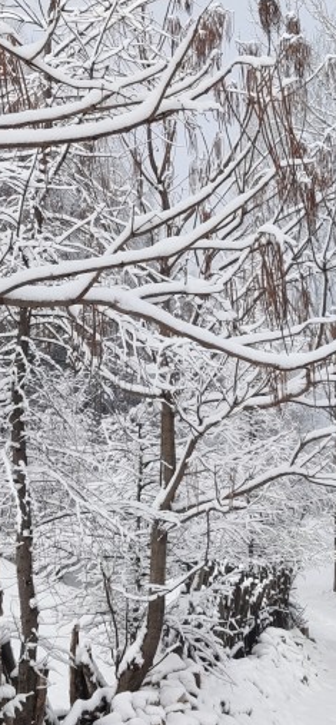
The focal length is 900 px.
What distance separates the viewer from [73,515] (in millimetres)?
7112

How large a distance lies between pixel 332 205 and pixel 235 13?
1.19 meters

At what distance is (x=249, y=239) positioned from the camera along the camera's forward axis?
2.69 metres

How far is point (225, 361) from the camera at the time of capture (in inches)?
218

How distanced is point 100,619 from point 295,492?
724cm

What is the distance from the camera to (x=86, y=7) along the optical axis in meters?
3.72

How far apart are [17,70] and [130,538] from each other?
4.47m

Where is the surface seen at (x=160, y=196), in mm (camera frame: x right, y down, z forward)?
(-55, -1184, 6339)

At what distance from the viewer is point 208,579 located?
24.9 feet

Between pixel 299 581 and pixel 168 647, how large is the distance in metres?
33.1

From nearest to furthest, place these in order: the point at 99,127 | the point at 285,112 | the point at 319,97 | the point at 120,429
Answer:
1. the point at 99,127
2. the point at 285,112
3. the point at 120,429
4. the point at 319,97

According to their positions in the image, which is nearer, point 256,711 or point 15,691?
point 15,691

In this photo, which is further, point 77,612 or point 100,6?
point 77,612

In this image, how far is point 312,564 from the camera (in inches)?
808

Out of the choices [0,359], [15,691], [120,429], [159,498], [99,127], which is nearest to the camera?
[99,127]

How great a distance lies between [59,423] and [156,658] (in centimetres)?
193

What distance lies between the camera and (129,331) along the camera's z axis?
11.3ft

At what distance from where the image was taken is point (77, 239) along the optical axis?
272 inches

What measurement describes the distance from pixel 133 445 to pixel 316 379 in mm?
5021

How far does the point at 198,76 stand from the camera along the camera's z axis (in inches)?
90.3

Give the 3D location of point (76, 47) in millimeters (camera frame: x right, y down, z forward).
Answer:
(-395, -1336, 3708)

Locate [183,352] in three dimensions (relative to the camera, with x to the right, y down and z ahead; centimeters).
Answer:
(8, -6, 476)
